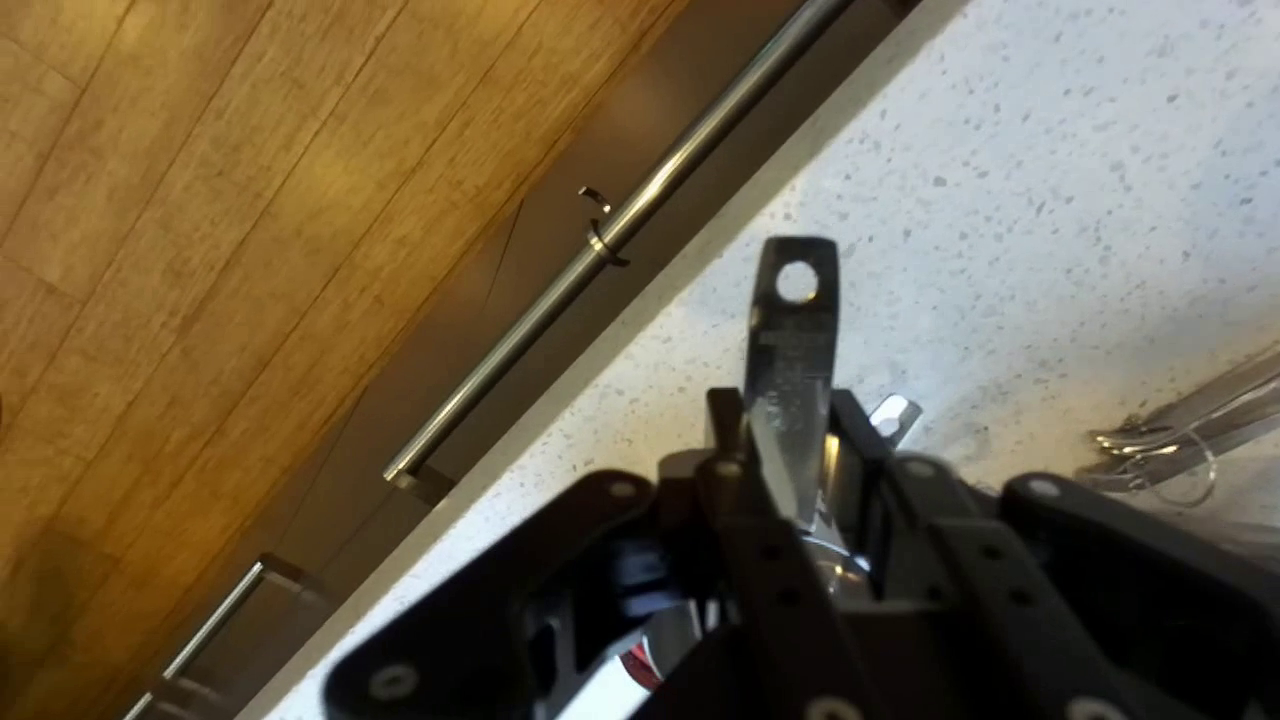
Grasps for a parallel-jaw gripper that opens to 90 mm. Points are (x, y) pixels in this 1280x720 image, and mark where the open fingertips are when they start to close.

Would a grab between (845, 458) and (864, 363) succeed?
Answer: No

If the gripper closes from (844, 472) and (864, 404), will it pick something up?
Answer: No

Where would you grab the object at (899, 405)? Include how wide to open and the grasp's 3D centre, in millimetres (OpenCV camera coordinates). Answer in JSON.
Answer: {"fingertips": [[890, 445], [906, 374]], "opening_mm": 33, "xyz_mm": [99, 19, 287]}

